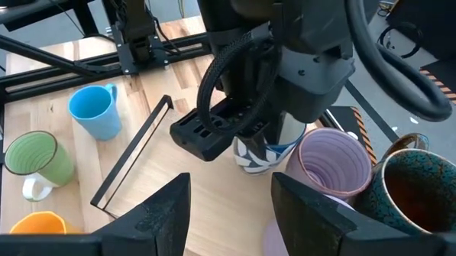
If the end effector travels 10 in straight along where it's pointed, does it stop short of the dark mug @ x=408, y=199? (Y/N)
N
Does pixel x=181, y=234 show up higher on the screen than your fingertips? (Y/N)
N
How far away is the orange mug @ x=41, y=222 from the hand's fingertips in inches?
16.8 in
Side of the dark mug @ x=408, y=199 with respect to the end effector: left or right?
right
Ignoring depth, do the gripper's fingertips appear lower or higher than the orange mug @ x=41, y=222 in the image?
higher
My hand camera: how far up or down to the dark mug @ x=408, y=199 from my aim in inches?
5.0 in down
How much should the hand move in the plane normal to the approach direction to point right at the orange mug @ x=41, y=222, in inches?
11.3 in left and 8.4 in down
